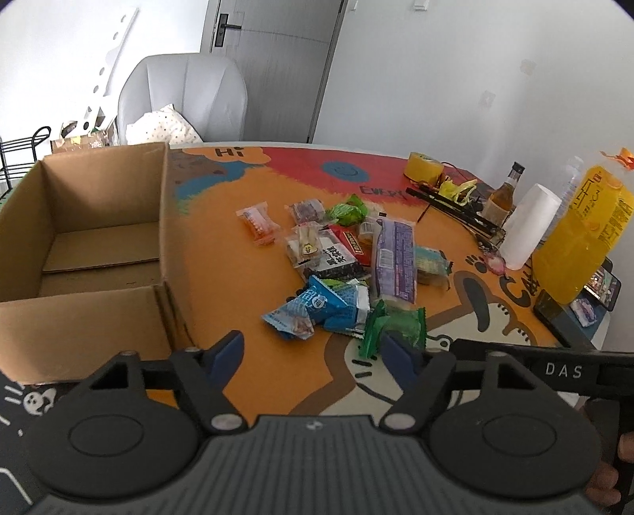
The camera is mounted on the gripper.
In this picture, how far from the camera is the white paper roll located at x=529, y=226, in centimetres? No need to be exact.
37 cm

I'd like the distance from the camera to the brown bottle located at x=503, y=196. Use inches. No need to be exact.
18 in

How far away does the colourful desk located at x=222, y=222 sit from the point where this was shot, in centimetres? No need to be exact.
34 cm

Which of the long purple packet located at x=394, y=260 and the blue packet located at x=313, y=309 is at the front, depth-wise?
the blue packet

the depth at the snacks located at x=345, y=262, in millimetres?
282 mm

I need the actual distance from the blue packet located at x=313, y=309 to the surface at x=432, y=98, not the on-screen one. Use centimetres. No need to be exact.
112 cm

